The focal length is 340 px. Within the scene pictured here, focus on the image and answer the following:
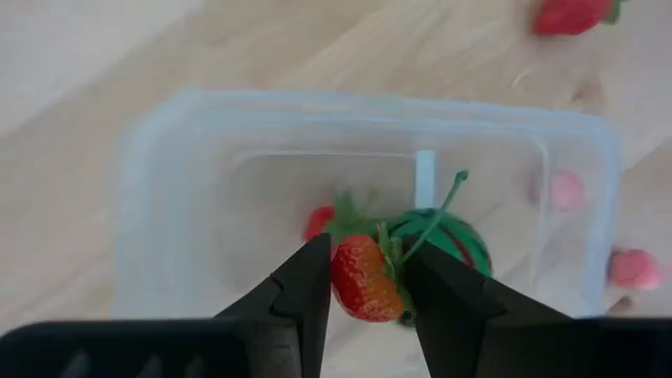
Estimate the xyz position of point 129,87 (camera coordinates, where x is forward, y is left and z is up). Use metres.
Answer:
(0.157, 0.097, 0.048)

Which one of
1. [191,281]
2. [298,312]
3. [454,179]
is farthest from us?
[454,179]

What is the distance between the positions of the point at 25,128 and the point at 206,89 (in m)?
0.08

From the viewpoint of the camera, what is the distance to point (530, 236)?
0.23m

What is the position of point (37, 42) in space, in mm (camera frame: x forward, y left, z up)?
(145, 130, 64)

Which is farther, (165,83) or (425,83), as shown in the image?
(425,83)

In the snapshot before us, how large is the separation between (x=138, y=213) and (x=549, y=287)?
27.0 centimetres

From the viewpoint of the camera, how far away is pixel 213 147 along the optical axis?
0.560ft

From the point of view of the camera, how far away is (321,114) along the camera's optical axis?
0.594 ft

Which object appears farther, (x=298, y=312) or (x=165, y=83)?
(x=165, y=83)

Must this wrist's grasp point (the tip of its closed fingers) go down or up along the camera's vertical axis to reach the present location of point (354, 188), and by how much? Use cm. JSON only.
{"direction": "up", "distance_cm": 2.1}

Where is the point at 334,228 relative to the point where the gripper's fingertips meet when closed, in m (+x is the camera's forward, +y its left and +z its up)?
(0.080, 0.013, -0.001)

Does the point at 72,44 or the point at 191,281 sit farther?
the point at 191,281

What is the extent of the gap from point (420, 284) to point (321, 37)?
138 millimetres

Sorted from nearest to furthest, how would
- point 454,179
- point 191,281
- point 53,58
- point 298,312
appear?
1. point 298,312
2. point 53,58
3. point 191,281
4. point 454,179

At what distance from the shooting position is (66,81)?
150mm

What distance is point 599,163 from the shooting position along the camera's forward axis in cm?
23.4

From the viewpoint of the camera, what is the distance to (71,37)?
14.8 centimetres

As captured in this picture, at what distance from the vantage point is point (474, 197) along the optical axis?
214mm

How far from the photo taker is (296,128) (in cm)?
17.9

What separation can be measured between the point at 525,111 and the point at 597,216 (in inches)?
4.03

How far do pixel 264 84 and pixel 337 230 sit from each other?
8.6 cm

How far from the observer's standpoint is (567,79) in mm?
215

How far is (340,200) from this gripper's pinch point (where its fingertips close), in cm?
8.5

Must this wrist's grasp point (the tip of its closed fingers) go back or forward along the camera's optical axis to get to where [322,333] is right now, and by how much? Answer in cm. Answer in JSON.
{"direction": "back", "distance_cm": 2.3}

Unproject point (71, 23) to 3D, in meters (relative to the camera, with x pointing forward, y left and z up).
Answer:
(0.147, 0.117, 0.073)

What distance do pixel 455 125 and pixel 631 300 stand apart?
218 millimetres
